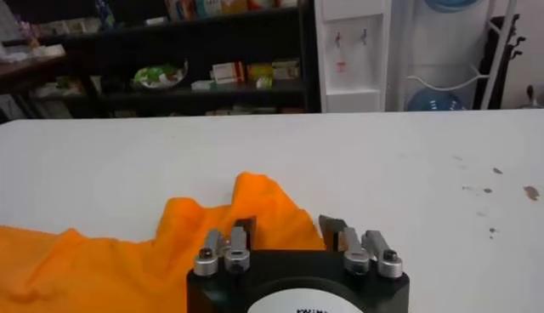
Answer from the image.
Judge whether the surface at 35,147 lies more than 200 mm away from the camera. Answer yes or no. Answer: Yes
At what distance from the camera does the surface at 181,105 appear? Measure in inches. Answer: 80.2 in, roughly.
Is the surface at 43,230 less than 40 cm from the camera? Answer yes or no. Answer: Yes
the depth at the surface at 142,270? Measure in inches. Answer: I'd estimate 8.4 in.
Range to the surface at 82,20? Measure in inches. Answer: Looks like 69.8 in.
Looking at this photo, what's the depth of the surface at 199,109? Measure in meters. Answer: The depth is 2.019 m.
